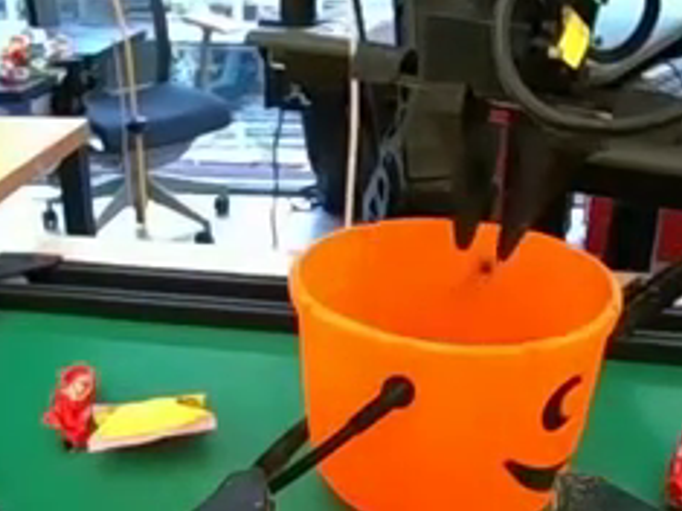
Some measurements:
Tell me how far it is between the surface at (654, 419) and the surface at (152, 259). Use millimetres. Use a full sentence. From the surface at (654, 419) to the surface at (152, 259) it is 454 mm.
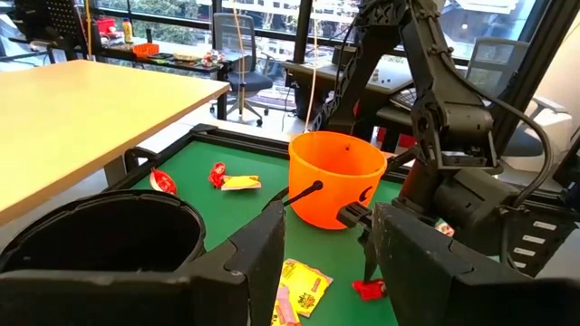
Tell me how far it is between the surface at (391, 249) and the surface at (459, 292). Use millimetres. Use a full sentence. From the surface at (391, 249) to the surface at (459, 292) it is 32 mm.
